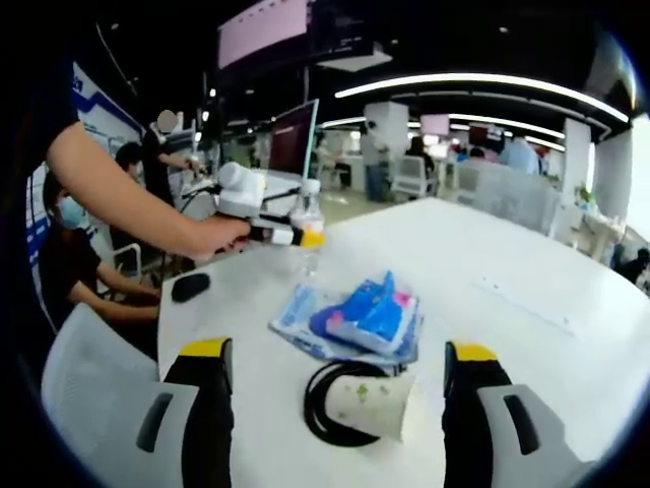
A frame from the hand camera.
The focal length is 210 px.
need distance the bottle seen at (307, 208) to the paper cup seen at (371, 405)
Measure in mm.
297 mm
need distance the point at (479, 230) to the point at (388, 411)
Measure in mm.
704 mm
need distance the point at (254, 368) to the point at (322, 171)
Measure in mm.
4747 mm
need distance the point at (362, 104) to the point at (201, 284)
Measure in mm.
5969 mm
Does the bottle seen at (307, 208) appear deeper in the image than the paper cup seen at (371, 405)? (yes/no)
yes
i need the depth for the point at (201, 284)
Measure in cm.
38.7 cm
